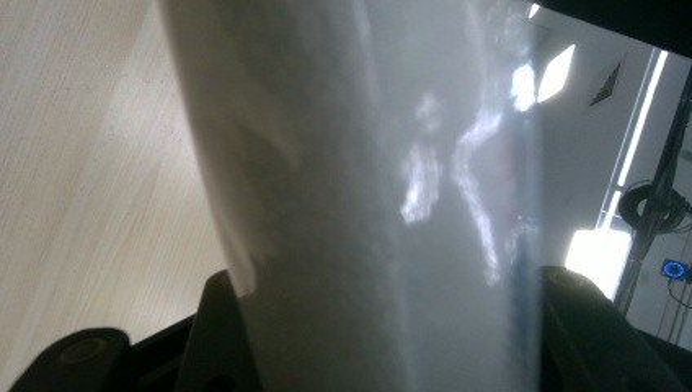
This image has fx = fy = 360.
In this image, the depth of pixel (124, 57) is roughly 200 mm.
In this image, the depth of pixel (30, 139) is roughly 162 mm.
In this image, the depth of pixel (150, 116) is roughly 240 mm.
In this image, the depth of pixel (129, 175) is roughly 240 mm.
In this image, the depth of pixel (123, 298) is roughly 286 mm.
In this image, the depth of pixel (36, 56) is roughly 152 mm.
